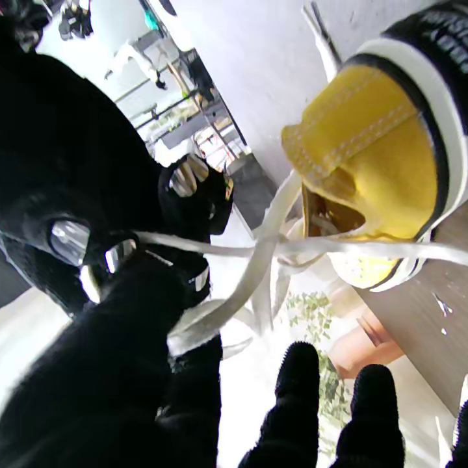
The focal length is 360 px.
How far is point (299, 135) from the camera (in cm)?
10.0
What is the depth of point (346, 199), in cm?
10.1
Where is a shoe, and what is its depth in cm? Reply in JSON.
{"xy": [411, 132], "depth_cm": 9.4}
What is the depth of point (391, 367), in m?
0.537
